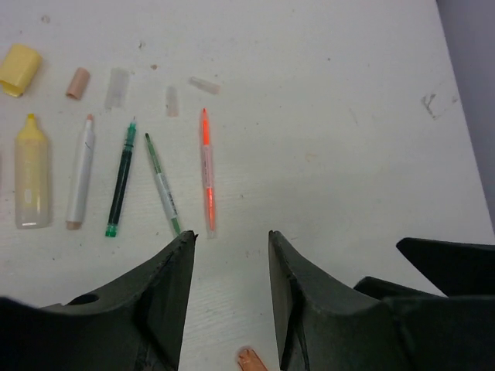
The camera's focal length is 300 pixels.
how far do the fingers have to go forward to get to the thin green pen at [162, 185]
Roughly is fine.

13 cm.

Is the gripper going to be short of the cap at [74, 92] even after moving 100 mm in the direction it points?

Yes.

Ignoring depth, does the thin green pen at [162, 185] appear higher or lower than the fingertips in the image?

Higher.

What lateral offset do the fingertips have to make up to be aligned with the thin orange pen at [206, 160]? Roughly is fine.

Left: 4 cm.

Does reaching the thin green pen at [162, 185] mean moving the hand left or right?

Left.

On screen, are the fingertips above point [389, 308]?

Yes.

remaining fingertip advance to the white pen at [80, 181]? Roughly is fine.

11 cm.

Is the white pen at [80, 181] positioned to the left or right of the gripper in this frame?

Left.

